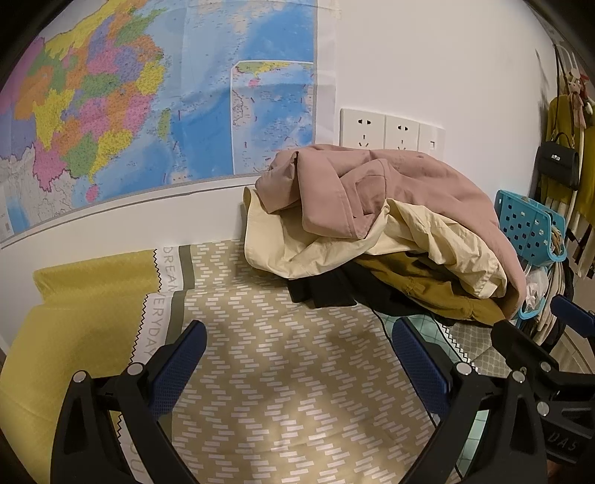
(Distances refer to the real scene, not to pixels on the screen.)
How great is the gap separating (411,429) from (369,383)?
0.078 metres

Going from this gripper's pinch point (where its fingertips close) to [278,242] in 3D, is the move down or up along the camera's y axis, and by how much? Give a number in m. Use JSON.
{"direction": "up", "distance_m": 0.046}

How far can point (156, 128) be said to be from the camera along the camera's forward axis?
275 mm

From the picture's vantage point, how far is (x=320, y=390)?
0.213 metres

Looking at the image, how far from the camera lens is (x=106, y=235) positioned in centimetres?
33.9

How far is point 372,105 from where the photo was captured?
0.330 meters

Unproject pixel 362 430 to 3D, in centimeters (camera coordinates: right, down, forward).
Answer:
(6.9, 18.2, 17.2)

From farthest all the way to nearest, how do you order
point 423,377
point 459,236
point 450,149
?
point 450,149
point 459,236
point 423,377

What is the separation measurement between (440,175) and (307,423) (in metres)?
0.388

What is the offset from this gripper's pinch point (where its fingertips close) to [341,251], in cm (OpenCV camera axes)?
(5.1, -3.5, 11.3)

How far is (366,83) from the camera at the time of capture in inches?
11.96

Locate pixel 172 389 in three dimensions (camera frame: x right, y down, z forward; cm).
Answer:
(-4.6, 5.2, 6.6)

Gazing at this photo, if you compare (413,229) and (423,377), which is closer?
(423,377)

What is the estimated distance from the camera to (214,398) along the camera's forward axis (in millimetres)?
196

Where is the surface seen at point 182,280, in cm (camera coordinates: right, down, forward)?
(-18.5, 4.8, 34.5)

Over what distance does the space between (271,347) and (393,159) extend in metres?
0.307

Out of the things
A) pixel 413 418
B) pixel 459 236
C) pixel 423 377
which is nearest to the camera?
pixel 423 377

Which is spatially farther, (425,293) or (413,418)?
(425,293)

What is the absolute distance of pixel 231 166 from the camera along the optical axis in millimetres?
349

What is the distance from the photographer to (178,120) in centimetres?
27.9

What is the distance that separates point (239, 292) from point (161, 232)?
19.9cm

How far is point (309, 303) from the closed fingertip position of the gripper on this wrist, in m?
0.192

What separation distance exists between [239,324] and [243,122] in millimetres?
300

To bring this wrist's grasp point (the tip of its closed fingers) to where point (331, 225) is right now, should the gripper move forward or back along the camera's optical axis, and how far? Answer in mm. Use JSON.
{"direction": "forward", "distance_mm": 99}

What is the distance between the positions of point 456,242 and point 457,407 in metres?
0.263

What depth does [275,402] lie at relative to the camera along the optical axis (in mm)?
199
